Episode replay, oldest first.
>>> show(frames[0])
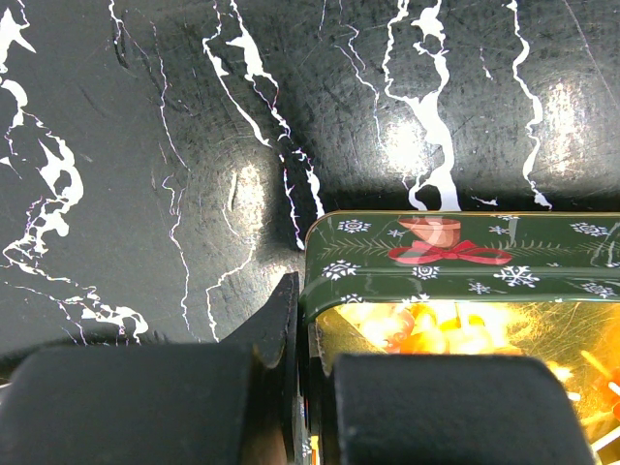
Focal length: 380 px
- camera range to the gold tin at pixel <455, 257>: 10.7 centimetres
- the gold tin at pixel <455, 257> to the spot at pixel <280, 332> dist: 5.4 centimetres
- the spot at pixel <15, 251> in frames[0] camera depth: 16.7 centimetres
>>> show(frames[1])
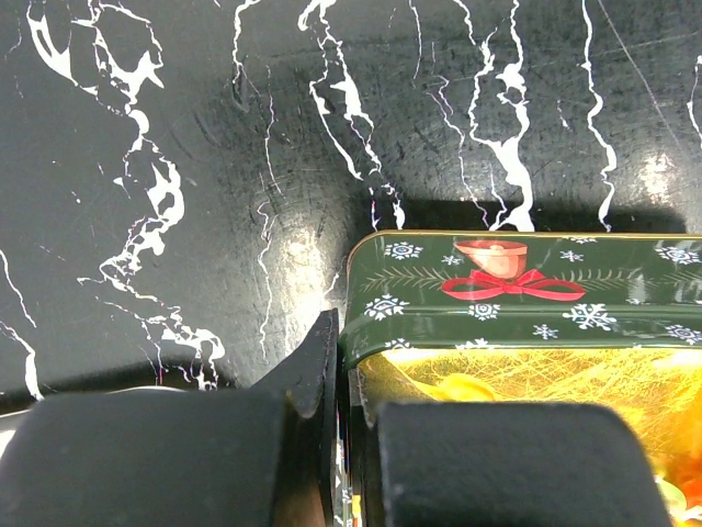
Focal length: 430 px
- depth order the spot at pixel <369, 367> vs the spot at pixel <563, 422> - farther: The spot at pixel <369, 367>
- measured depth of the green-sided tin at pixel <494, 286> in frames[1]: 11.7 centimetres
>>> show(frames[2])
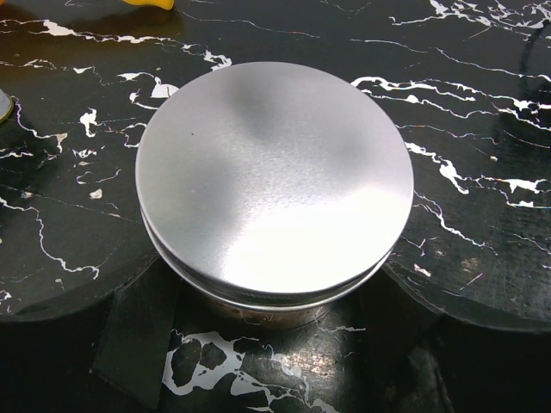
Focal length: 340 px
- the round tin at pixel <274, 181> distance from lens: 9.5 centimetres
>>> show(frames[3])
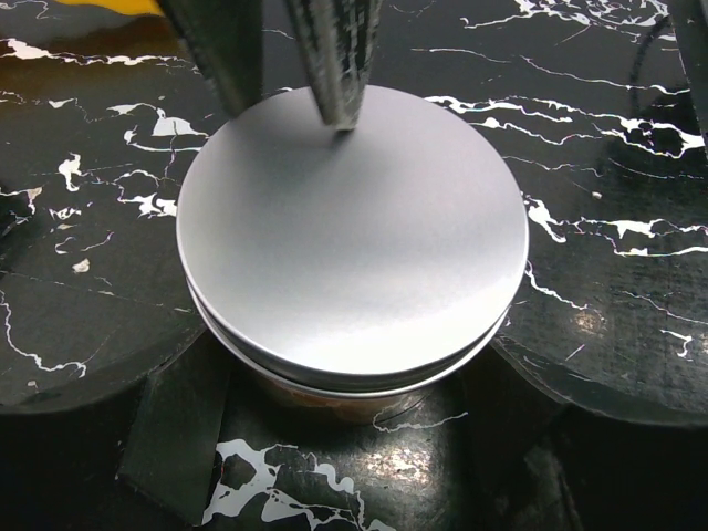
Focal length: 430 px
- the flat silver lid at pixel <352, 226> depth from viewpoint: 9.7 centimetres
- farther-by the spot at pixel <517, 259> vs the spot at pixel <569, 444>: 3.4 centimetres
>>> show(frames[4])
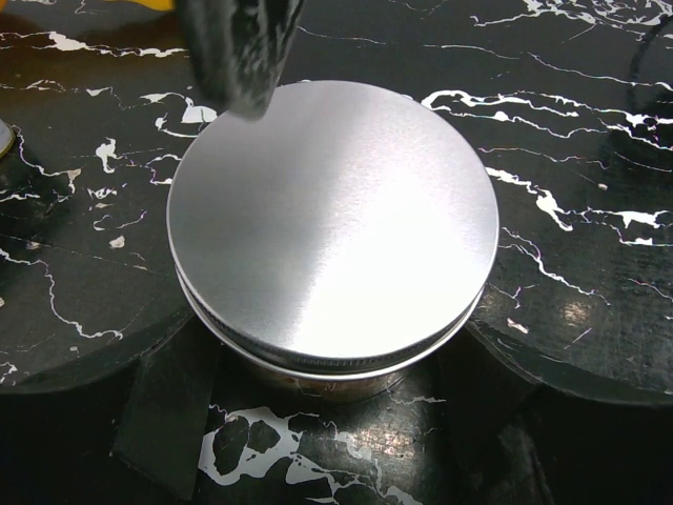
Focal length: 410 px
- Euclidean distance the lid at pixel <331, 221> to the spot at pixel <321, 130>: 2.9 centimetres
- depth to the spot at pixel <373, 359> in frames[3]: 8.3 centimetres
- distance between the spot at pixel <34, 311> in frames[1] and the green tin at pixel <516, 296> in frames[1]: 22.1 centimetres
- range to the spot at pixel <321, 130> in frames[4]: 11.0 centimetres
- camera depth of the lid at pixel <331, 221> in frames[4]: 9.7 centimetres
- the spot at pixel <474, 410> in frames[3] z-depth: 10.5 centimetres
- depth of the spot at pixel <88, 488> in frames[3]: 6.1 centimetres
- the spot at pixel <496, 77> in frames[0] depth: 14.0 centimetres
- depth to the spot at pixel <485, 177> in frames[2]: 18.3 centimetres
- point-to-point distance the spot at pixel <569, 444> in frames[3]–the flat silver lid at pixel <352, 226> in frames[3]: 5.9 centimetres
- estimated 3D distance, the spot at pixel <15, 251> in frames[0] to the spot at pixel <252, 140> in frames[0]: 11.9 centimetres
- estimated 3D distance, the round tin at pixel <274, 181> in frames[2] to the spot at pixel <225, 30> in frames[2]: 19.6 centimetres
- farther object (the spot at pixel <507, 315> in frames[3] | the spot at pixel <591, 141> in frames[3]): The spot at pixel <591, 141> in frames[3]
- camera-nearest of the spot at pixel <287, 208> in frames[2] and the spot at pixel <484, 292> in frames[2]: The spot at pixel <287, 208> in frames[2]
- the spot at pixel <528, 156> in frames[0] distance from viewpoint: 15.0 centimetres
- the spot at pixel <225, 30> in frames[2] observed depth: 24.3 centimetres
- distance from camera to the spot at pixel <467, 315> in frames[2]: 7.3 centimetres
